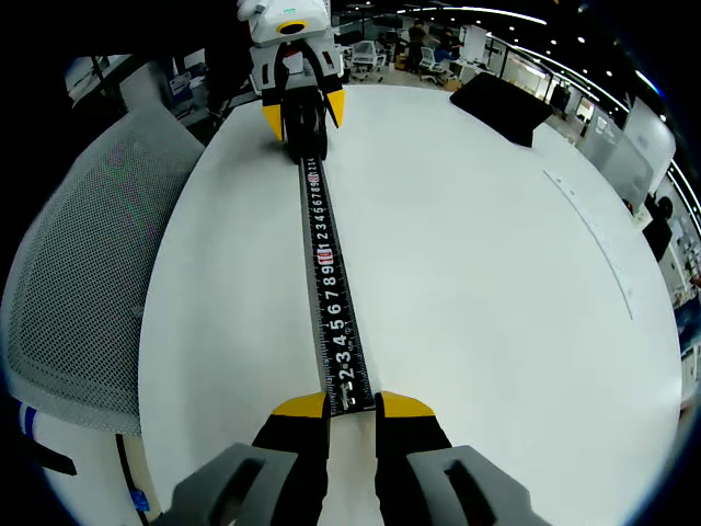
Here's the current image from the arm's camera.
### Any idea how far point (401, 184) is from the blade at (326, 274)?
Around 0.126 m

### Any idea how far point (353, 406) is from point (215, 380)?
Around 0.094 m

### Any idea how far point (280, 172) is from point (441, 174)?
Around 0.181 m

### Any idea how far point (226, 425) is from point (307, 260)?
Around 0.132 m

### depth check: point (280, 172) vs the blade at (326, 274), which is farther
Point (280, 172)

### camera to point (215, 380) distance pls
Around 0.125 m

